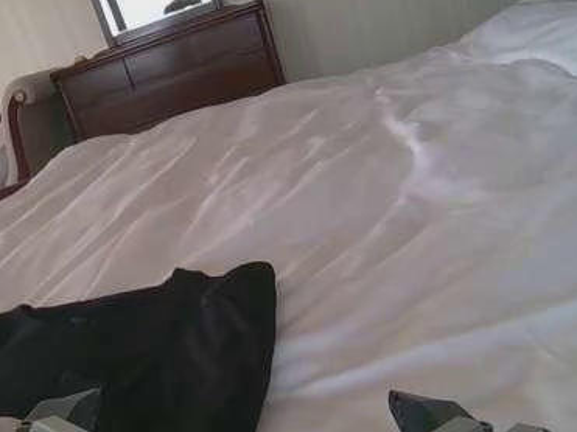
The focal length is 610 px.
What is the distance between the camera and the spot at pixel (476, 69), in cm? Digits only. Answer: 121.5
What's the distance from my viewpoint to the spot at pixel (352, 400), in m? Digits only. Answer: 0.368
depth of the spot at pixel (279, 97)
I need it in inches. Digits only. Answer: 61.4
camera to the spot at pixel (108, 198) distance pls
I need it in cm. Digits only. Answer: 98.0
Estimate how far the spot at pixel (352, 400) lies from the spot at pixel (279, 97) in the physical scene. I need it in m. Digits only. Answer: 1.260
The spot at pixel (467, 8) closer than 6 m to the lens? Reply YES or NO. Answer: YES
